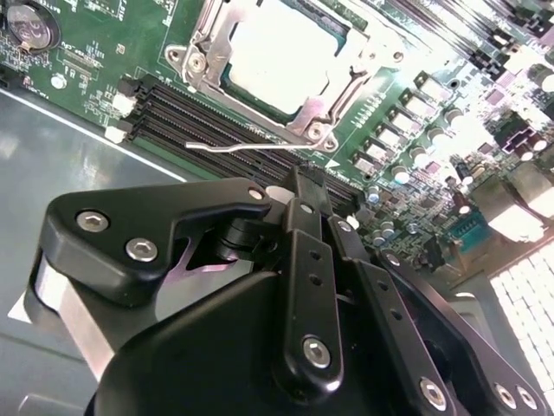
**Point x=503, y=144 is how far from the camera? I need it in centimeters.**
17.1 cm

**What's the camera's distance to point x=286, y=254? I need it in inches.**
3.7 in

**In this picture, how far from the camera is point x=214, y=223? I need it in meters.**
0.102 m

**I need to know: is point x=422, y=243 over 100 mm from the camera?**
yes

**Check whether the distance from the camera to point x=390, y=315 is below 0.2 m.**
yes

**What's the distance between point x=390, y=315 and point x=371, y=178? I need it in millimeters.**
135 mm

